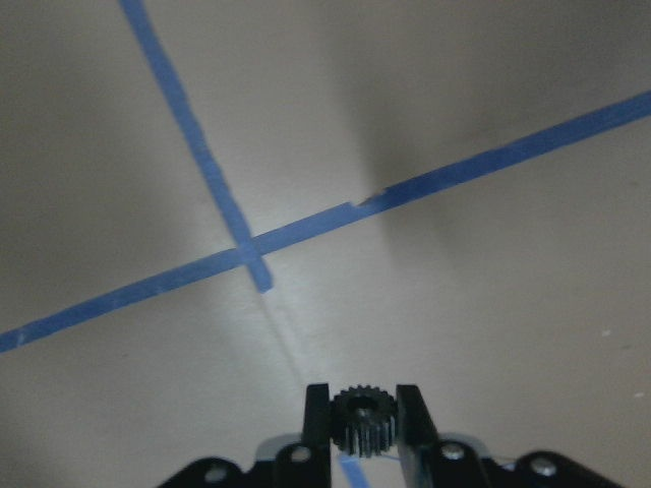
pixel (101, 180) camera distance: 22.0 cm
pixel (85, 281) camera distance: 23.6 cm
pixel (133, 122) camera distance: 21.1 cm
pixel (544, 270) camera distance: 22.0 cm
